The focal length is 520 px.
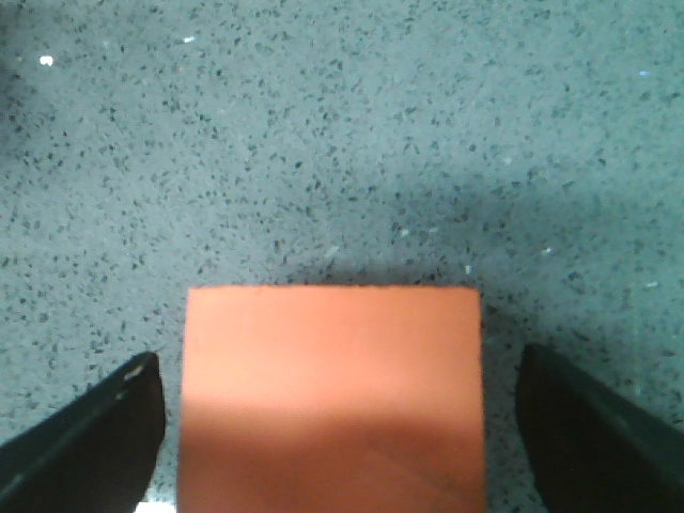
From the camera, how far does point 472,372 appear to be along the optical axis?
0.100m

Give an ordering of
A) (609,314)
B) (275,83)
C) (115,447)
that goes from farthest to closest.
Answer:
(275,83), (609,314), (115,447)

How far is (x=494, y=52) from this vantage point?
7.35 inches

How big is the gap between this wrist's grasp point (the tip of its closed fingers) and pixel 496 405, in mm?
61

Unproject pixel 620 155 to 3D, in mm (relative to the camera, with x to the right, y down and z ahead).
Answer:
(93, -29, 174)

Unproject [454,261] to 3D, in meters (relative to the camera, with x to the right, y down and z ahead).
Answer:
(0.037, 0.005, 0.168)

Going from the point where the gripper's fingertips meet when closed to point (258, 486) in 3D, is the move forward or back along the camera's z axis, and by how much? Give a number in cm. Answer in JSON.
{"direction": "back", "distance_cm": 1.9}

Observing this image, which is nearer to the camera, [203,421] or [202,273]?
[203,421]

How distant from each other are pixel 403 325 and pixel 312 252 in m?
0.072

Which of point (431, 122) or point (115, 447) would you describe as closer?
point (115, 447)

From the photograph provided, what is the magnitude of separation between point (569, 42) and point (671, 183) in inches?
2.34

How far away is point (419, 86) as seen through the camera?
0.185m

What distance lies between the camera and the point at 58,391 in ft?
0.537

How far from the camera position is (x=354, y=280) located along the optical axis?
16.8 centimetres

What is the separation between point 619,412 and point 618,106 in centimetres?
12.9

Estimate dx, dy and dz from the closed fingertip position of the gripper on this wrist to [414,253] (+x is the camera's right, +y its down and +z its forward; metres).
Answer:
(0.021, -0.029, 0.053)

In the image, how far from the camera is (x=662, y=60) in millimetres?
183

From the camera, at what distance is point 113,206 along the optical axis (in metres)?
0.178

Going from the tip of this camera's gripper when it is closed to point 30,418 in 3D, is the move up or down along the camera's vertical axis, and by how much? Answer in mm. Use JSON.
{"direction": "down", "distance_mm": 21}

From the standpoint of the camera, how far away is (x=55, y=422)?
8.4 centimetres

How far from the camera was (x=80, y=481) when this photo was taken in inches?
3.11

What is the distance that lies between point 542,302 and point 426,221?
43 millimetres

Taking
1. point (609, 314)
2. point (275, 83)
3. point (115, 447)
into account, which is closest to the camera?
point (115, 447)

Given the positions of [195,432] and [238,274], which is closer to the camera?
[195,432]

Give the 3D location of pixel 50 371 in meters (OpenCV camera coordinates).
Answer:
(-0.089, 0.040, 0.165)

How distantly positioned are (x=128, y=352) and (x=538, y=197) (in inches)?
5.50

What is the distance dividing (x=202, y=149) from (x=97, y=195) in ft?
0.126
